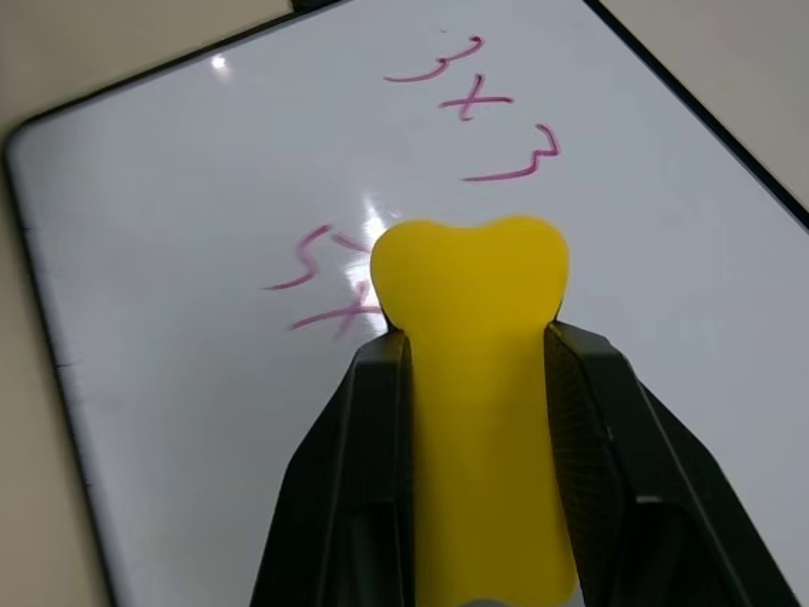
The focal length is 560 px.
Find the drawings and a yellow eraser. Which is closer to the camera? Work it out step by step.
Drawings: at (469, 103), depth: about 19.6 cm
Yellow eraser: at (472, 396), depth: about 9.3 cm
Compare the depths: 9.3 < 19.6
Closer to the camera: yellow eraser
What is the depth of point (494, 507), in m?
0.087
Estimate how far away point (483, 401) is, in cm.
9.3
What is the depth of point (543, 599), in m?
0.083
